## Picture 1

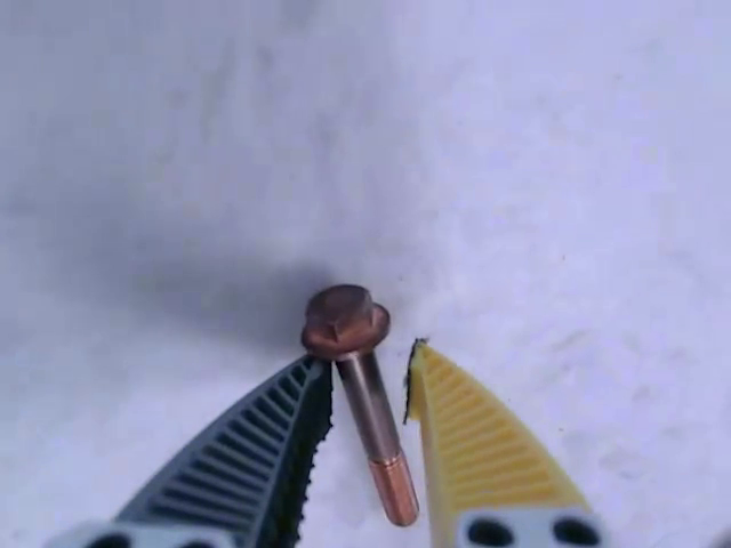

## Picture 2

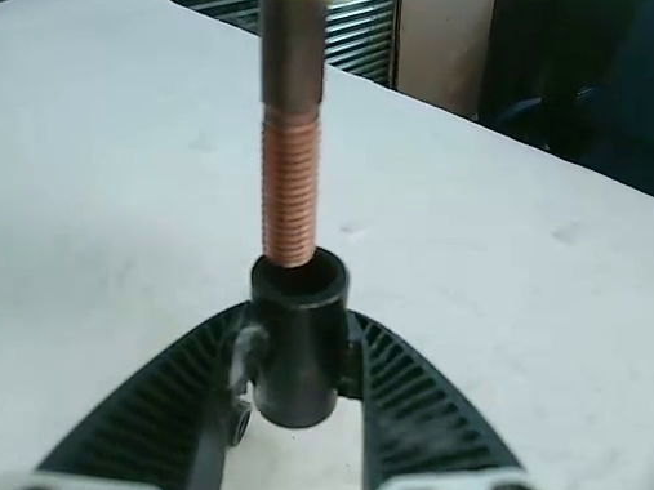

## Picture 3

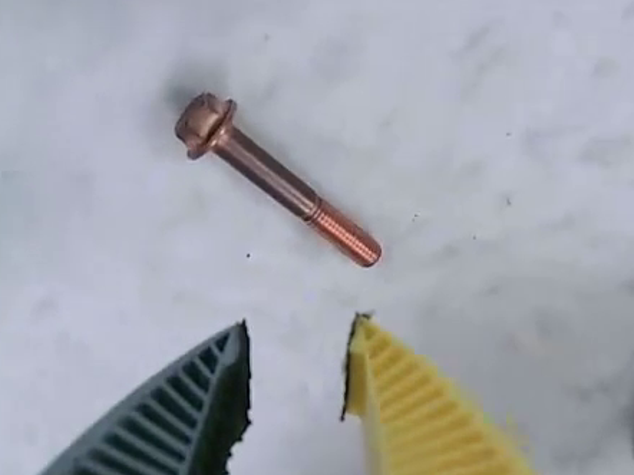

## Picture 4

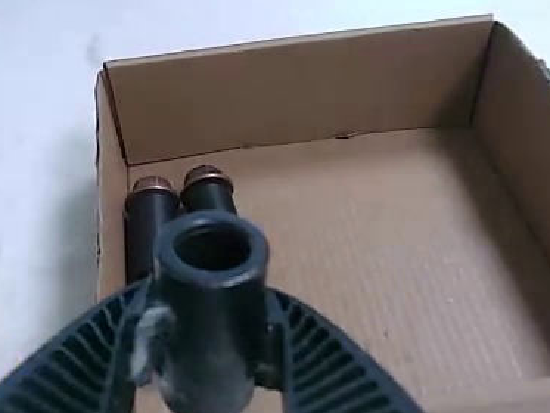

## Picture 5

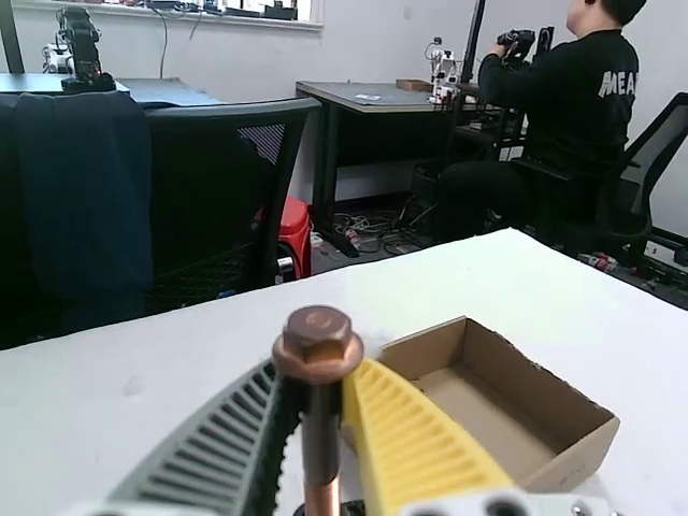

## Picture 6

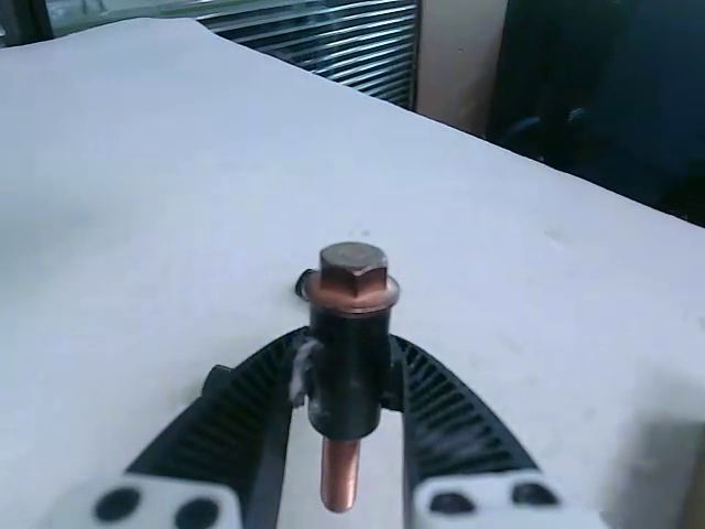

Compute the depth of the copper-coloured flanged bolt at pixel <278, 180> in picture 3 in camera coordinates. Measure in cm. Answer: Looks like 20.4 centimeters.
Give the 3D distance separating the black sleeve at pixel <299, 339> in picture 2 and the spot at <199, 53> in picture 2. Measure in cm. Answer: That's roughly 53.1 centimeters.
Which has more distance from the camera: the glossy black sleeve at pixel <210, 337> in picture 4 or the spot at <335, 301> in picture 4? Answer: the spot at <335, 301> in picture 4
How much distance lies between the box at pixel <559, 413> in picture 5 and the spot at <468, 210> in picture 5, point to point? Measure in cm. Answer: Somewhere around 166.2 centimeters.
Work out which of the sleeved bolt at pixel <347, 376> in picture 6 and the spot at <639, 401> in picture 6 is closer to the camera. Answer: The sleeved bolt at pixel <347, 376> in picture 6 is closer to the camera.
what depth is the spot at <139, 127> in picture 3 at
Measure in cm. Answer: I'd estimate 20.6 centimeters.
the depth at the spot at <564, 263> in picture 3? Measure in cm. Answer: The camera is 23.7 centimeters from the spot at <564, 263> in picture 3.
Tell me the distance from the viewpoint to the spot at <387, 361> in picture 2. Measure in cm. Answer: Depth: 11.2 centimeters.
